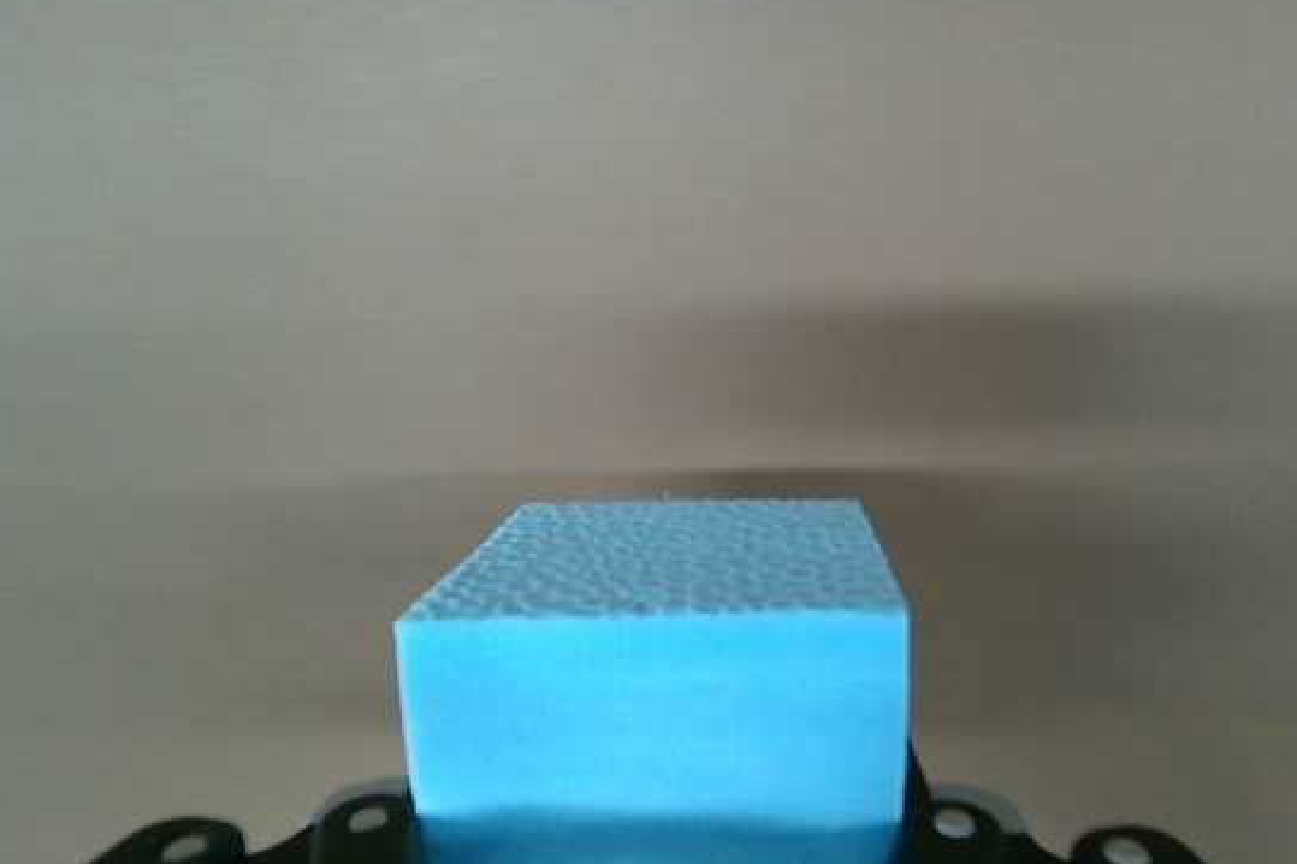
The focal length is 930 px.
> I need the width of the sky-blue block. Round it. Say it as you would aloud.
two inches
> Where along the depth axis is the sky-blue block, counting from the camera? Round it. Say it as you would aloud.
four inches
